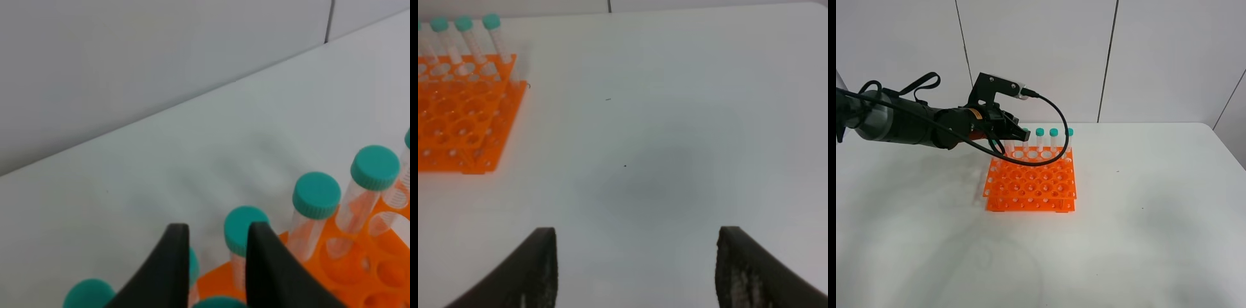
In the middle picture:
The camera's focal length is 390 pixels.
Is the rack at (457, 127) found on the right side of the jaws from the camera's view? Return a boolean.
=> false
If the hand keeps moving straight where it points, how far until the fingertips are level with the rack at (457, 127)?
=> around 34.3 cm
